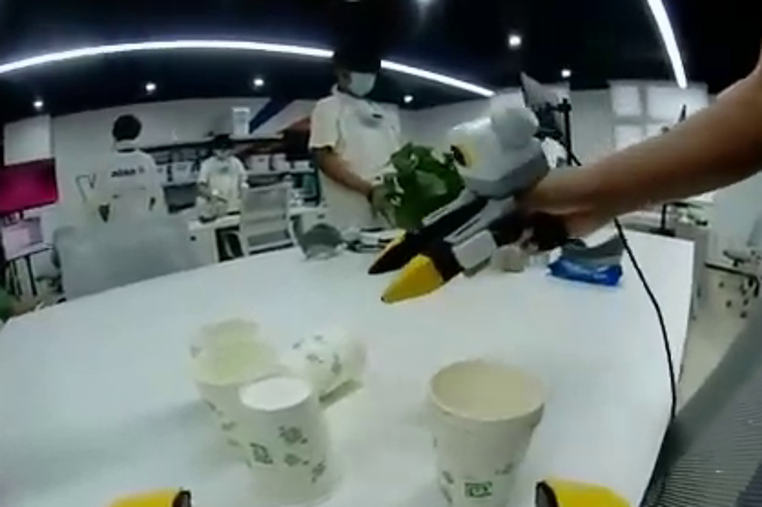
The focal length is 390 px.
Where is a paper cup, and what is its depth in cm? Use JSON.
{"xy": [329, 358], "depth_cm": 37.6}
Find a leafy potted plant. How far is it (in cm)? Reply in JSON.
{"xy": [422, 183], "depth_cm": 80.5}
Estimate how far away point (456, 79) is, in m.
4.912
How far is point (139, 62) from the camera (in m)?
3.347
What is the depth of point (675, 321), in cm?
50.0
